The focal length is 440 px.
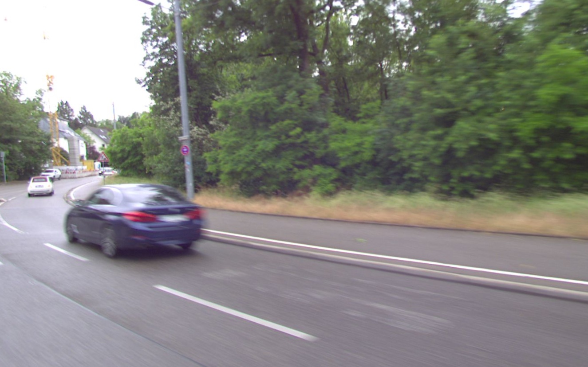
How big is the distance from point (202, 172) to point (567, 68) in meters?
20.1

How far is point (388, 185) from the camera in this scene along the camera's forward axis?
18361 millimetres

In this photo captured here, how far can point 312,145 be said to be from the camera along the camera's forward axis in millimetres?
20263

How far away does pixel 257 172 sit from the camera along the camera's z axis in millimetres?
19915

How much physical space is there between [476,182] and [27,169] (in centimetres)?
6635

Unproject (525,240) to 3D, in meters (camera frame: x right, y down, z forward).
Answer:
(4.36, 1.04, 8.47)

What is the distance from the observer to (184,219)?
772 cm

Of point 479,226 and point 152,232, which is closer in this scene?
point 152,232

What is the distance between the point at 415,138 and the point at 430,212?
709cm

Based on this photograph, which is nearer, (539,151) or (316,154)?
(539,151)

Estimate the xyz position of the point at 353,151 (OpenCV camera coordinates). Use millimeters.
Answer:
(2590, -1355, 19157)

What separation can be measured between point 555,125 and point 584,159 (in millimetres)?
2135

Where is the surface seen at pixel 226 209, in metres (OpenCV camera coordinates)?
(-1.24, 0.47, 8.12)

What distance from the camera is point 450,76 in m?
13.9

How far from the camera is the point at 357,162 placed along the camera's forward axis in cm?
1924

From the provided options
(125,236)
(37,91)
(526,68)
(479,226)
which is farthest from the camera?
(37,91)

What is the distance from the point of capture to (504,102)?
1299 centimetres

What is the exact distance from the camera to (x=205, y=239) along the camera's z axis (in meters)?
7.90

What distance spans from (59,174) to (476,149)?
2833 inches

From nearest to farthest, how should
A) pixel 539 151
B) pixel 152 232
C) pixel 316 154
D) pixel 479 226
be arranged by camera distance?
pixel 152 232 < pixel 479 226 < pixel 539 151 < pixel 316 154

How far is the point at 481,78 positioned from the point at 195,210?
1069cm

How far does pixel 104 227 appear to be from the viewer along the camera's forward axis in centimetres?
896

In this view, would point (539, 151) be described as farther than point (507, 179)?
No
